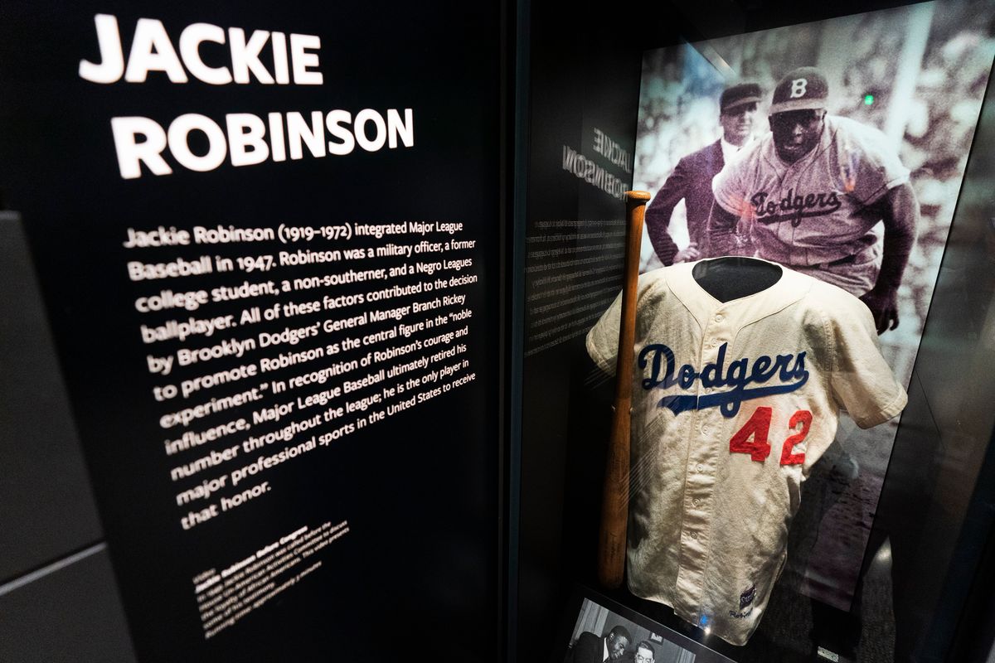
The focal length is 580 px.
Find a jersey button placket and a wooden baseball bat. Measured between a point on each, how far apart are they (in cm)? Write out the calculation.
Jersey button placket: pixel (698, 486), depth ≈ 122.8 cm
Wooden baseball bat: pixel (622, 412), depth ≈ 125.6 cm
Gap in the image plane ≈ 21.9 cm
Depth gap = 125.6 − 122.8 = 2.8 cm
Distance = √(gap in the image plane² + depth gap²) = √(21.9² + 2.8²) = 22.1 cm
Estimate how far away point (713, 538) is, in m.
1.234
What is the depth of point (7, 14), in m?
0.588
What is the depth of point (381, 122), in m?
0.887
